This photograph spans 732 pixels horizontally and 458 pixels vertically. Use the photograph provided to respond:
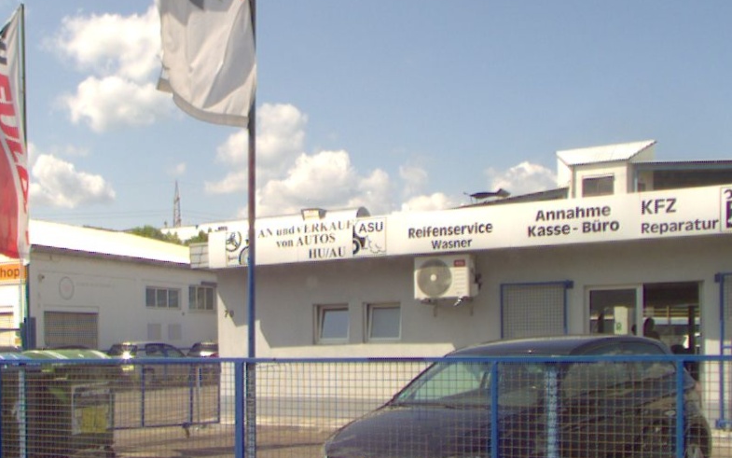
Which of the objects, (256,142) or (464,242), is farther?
(464,242)

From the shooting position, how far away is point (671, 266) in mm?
14049

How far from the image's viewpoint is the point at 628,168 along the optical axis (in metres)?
77.4

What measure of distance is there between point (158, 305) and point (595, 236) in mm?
24338

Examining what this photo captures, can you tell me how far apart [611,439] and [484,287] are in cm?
1008

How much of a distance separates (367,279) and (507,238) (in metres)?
2.70

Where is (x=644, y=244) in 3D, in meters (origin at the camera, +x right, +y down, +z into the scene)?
(4.01, 0.27, 14.22)

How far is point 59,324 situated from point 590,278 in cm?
2071

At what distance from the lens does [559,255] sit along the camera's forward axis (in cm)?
1470

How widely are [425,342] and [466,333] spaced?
716 mm

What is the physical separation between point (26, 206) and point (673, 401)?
31.4 feet

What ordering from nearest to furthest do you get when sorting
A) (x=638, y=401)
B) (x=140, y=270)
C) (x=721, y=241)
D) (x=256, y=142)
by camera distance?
(x=638, y=401)
(x=256, y=142)
(x=721, y=241)
(x=140, y=270)

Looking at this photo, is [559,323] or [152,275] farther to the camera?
[152,275]

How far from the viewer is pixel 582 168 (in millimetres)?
78630

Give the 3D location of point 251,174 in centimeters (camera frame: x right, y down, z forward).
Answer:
(-76, -34, 608)

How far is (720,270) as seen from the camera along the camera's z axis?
13.8 m

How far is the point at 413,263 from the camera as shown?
615 inches

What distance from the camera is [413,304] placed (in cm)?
1554

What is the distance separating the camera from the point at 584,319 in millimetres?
14456

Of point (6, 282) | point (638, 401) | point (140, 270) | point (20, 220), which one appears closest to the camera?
point (638, 401)

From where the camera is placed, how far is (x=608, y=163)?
77807 mm

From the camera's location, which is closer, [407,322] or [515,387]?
[515,387]

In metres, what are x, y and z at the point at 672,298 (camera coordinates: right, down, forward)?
(6.73, 1.56, 21.55)
